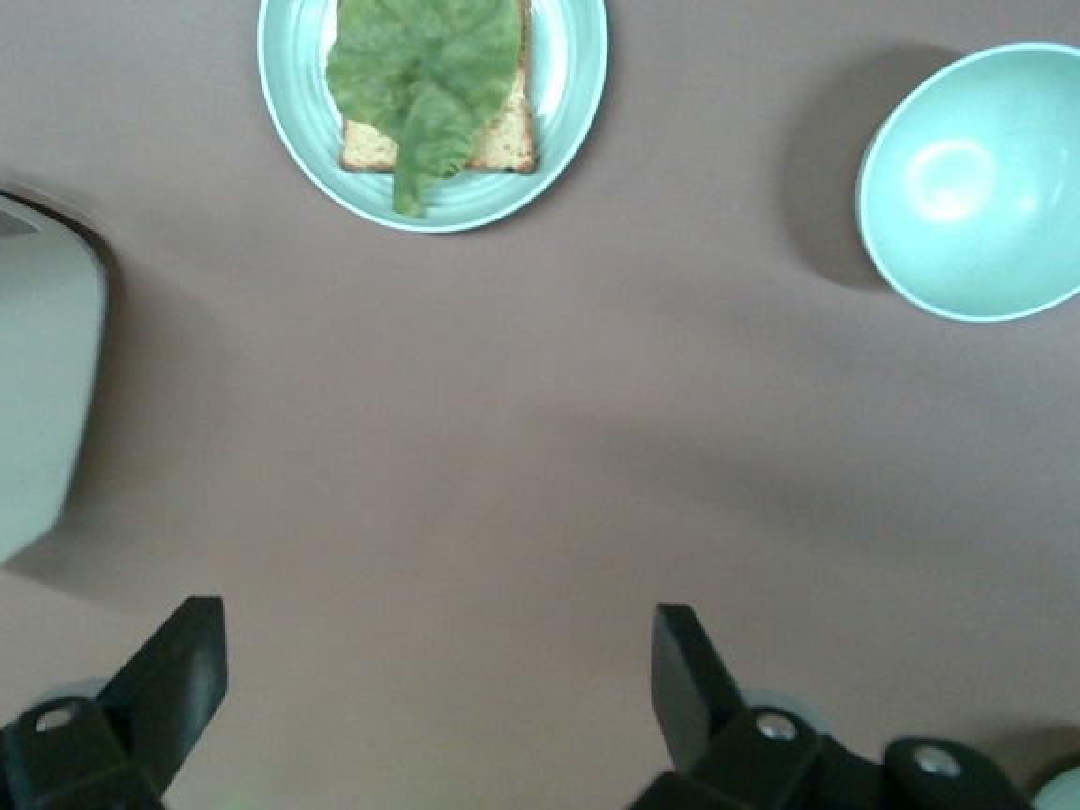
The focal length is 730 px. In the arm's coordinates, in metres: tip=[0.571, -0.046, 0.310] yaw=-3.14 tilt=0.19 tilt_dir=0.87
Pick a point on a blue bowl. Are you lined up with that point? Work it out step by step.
Blue bowl: pixel (970, 177)
Spot straight below the gripper: (531, 350)
Offset right in the image ~ 0.247 m
Offset up in the image ~ 0.105 m
Image right, in the arm's axes = (cos(yaw), sin(yaw)) = (cos(-3.14), sin(-3.14)) = (-1.000, -0.002)
Image up, in the arm's axes = (-sin(yaw), cos(yaw)) = (0.002, -1.000)
Move = offset right * image right + offset up * image up = 0.247 * (-1.000, -0.002) + 0.105 * (0.002, -1.000) = (-0.247, -0.105) m
New position = tip + move = (0.571, -0.046) + (-0.247, -0.105) = (0.324, -0.151) m
Distance to move = sqrt((-0.247)**2 + (-0.105)**2) = 0.268 m
Lined up (within 0.02 m)? 0.268 >= 0.02, so no
